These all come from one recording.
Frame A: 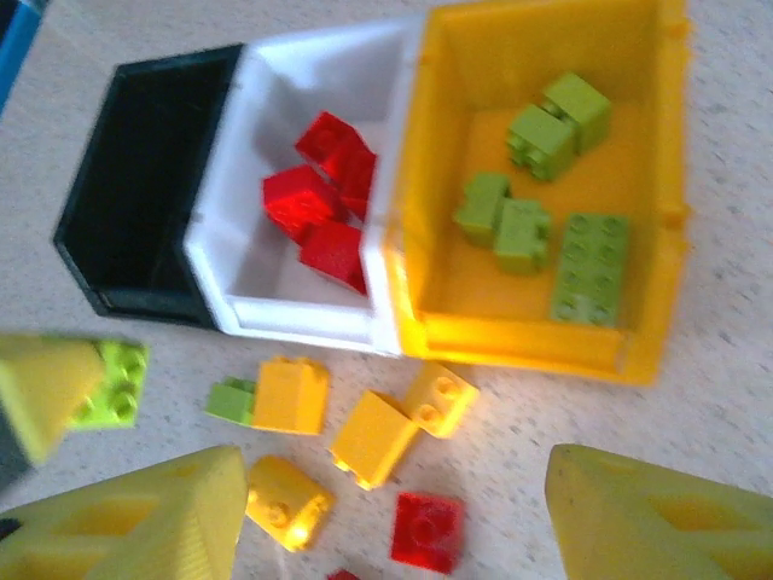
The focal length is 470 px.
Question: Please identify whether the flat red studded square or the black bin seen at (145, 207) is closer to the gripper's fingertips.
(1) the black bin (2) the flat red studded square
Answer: 2

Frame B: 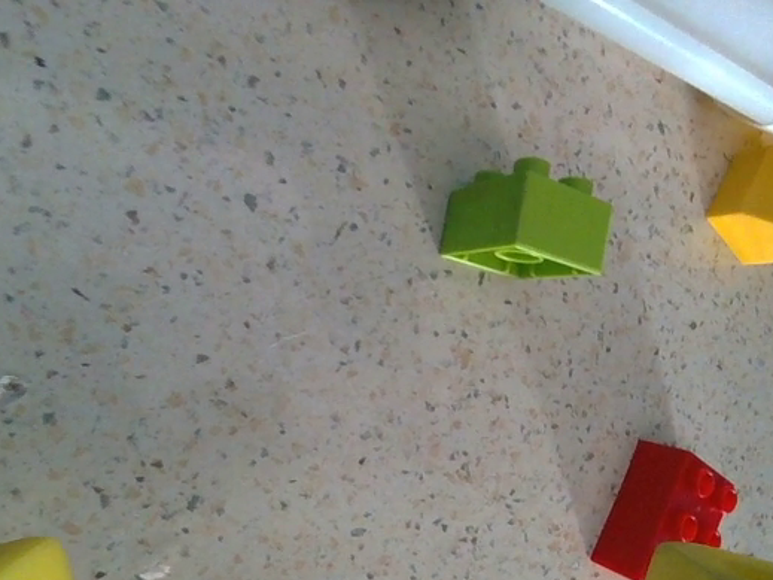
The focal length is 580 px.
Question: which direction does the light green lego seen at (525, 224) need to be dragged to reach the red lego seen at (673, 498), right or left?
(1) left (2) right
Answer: 2

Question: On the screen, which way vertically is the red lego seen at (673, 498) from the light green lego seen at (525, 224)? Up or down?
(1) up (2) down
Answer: 2

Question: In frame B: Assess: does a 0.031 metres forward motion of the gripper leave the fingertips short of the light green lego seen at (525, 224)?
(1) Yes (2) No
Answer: 1

